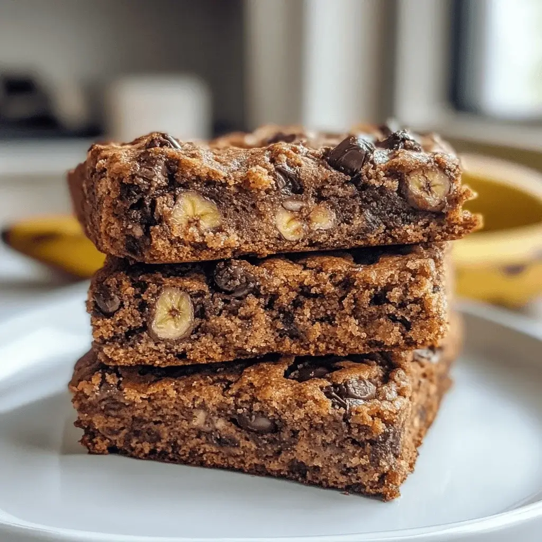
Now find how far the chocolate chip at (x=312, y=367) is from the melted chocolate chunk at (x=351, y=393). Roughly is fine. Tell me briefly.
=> Best guess: 0.01m.
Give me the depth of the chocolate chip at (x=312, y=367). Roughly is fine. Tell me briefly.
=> Looks like 0.20m.
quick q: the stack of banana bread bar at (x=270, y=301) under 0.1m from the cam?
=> No
